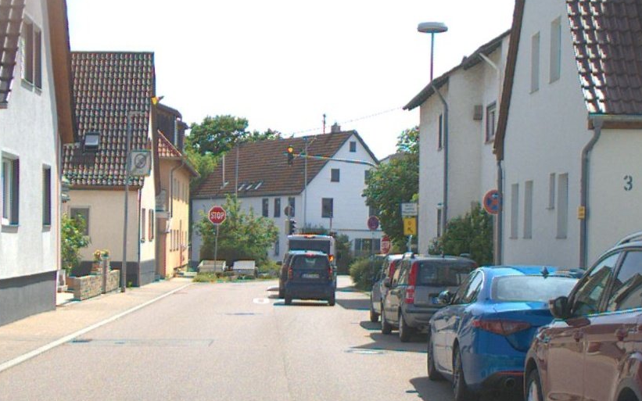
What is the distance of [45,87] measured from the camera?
2828cm

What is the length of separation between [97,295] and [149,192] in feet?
54.7

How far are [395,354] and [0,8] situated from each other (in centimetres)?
1005

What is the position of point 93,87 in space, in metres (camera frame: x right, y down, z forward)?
(-9.75, -4.64, 53.88)

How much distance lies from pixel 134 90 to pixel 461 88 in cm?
1856

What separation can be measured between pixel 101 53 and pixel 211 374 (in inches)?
1593

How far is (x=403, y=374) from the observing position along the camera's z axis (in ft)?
54.5

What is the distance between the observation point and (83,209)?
50771 mm

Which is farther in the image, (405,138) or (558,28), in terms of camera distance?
(405,138)

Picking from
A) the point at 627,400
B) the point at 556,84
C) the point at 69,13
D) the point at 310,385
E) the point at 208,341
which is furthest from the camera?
the point at 69,13

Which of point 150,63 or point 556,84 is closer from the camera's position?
point 556,84

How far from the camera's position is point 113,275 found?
43.2m

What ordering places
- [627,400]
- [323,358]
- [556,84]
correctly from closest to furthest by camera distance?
[627,400] < [323,358] < [556,84]

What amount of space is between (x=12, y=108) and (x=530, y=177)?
431 inches

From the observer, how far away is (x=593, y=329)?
28.3ft

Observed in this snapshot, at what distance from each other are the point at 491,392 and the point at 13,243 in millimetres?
14209

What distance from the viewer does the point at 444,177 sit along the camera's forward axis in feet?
135

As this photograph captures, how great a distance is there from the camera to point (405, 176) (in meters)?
54.5

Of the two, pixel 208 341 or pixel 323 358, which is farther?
pixel 208 341

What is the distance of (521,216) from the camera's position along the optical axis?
92.3 ft

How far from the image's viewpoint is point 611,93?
22231 mm

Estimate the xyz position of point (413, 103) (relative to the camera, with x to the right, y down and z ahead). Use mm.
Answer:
(3225, -3238, 44701)

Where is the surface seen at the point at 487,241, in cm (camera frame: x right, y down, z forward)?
(487, 114, 3737)
